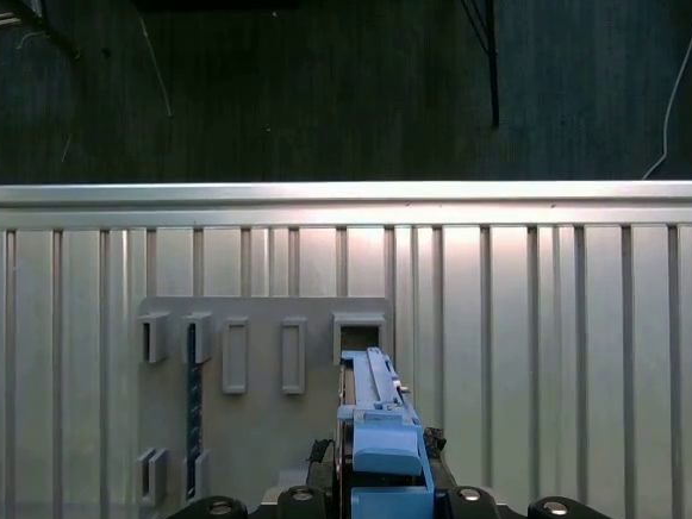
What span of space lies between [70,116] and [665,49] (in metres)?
1.567

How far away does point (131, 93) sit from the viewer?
122.5 cm

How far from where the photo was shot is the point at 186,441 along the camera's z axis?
0.378 m

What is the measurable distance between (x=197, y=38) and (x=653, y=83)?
47.20 inches

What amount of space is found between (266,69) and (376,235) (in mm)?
983

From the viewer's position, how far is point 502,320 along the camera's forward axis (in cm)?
39.0

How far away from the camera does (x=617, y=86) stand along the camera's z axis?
47.97 inches

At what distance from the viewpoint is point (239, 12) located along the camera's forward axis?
1.226 metres

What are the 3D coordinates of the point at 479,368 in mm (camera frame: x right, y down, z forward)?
(111, 90, 390)

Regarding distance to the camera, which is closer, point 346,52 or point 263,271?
point 263,271

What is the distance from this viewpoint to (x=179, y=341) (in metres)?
0.379

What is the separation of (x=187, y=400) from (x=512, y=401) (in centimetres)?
26.1

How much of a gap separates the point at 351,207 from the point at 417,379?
0.499 ft

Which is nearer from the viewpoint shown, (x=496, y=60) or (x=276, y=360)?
(x=276, y=360)

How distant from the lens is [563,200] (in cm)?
39.2

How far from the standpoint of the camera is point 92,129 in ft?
4.014

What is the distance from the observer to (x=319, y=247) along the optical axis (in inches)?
15.38

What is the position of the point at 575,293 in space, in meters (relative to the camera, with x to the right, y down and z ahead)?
(0.192, 0.028, 0.391)

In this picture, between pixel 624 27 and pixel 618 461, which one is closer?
pixel 618 461

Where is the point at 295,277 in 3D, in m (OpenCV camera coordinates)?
(-0.041, 0.015, 0.390)

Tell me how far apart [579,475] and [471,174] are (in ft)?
3.024
